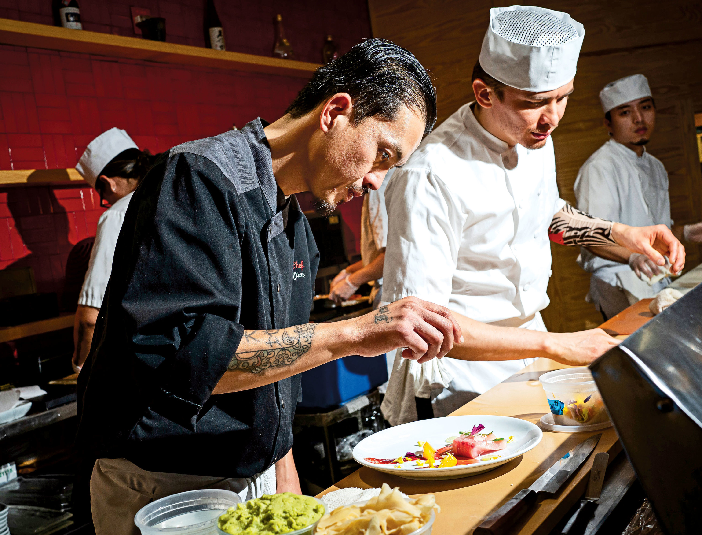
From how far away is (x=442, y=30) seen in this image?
4.77 meters

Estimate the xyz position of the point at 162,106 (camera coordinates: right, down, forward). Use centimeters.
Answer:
(-132, -112, 414)

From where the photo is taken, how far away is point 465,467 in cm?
109

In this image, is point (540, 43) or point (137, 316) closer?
point (137, 316)

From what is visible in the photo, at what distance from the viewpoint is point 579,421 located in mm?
1311

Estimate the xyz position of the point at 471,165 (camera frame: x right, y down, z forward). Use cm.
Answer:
(38, -32, 186)

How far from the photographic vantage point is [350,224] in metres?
5.67

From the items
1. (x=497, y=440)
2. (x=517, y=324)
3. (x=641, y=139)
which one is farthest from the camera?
(x=641, y=139)

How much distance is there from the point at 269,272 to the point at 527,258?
103 cm

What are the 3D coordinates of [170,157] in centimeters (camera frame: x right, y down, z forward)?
(-32, -20, 106)

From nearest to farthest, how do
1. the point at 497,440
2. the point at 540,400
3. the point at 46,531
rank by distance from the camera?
the point at 497,440 → the point at 540,400 → the point at 46,531

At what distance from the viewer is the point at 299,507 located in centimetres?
83

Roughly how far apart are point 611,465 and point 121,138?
2951 millimetres

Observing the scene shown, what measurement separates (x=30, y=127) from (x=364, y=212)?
6.63 ft

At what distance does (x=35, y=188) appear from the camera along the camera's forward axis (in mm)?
3420

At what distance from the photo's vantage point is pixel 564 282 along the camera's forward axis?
4809mm

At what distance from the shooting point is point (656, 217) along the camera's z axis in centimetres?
415

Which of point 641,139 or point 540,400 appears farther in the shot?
point 641,139

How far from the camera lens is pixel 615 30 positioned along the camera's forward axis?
4676 millimetres

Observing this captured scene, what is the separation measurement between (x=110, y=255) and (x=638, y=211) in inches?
128

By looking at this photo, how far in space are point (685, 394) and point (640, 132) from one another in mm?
3771

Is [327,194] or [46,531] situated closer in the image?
[327,194]

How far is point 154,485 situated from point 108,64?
10.9 feet
